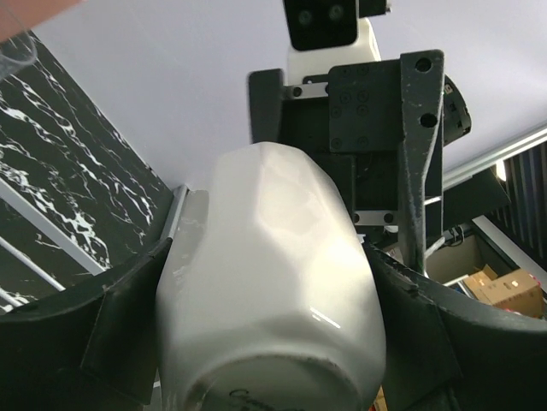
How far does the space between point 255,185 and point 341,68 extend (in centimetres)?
11.0

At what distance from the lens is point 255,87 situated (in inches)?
7.52

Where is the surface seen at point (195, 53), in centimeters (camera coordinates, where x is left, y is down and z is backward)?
(14.8, -29.0, -61.9)

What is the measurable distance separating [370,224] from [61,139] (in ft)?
1.467

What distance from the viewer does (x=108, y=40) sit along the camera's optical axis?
0.591m

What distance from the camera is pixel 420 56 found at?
16.6cm

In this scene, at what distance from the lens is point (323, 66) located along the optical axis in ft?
0.688

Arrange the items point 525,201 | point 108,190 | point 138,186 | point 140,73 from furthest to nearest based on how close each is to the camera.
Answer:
point 525,201 > point 140,73 > point 138,186 > point 108,190

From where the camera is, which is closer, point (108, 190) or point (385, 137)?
point (385, 137)

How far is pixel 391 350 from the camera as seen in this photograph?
11.0 cm

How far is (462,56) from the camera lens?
656 mm

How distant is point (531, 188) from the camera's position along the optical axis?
3.281 m

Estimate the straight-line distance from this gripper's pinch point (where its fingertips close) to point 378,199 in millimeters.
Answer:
88

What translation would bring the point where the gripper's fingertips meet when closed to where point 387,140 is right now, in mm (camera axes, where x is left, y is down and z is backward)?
(-65, -57, -36)

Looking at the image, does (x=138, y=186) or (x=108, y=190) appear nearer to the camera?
(x=108, y=190)

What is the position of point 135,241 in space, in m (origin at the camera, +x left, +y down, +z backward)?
(0.211, 0.049, -0.504)

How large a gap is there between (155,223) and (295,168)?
1.630 feet

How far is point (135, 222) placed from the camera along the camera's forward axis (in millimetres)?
526

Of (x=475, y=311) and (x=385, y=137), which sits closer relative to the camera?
(x=475, y=311)

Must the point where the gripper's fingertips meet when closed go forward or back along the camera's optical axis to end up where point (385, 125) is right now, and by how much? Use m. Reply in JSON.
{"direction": "forward", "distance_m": 0.036}

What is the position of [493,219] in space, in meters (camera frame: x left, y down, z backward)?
(-2.535, 0.126, -3.822)

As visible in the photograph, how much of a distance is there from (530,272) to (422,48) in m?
3.515

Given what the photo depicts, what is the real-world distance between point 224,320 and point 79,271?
14.53 inches

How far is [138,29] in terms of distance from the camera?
588 mm

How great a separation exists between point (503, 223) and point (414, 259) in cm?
435.9

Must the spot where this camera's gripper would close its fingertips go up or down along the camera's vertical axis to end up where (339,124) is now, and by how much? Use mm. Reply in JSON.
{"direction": "up", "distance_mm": 68}

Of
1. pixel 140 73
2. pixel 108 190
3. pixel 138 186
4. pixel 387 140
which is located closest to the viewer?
pixel 387 140
